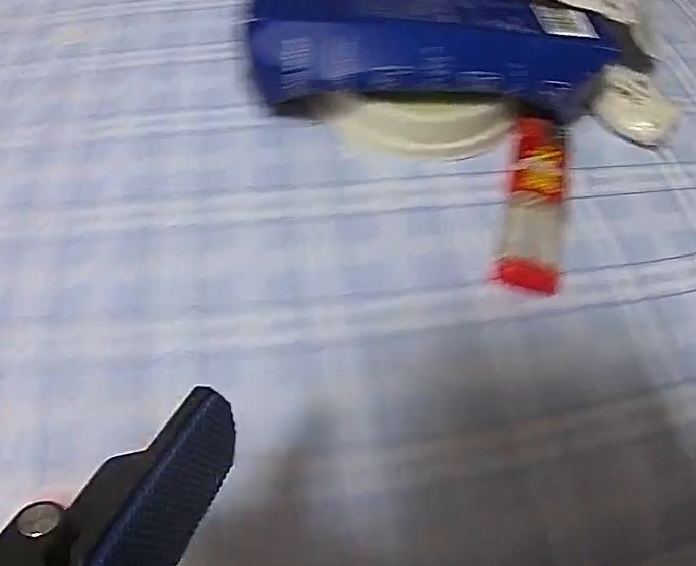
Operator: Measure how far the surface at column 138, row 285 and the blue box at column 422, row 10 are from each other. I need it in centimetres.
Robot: ~14.9 cm
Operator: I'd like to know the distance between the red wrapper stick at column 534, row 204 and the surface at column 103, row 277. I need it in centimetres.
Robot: ~15.3 cm
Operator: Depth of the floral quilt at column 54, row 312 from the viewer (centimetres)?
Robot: I can't find the floral quilt in this picture.
